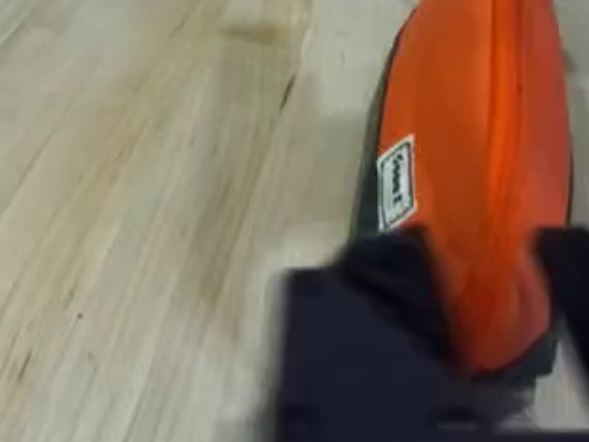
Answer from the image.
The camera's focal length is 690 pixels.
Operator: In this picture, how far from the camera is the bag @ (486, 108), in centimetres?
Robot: 21.6 cm
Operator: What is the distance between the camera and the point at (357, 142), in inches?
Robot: 12.7 in
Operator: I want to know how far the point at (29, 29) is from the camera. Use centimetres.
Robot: 34.3 cm
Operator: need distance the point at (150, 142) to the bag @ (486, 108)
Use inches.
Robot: 6.1 in
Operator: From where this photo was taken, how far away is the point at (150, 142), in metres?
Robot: 0.306 m
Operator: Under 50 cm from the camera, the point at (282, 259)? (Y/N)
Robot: Y
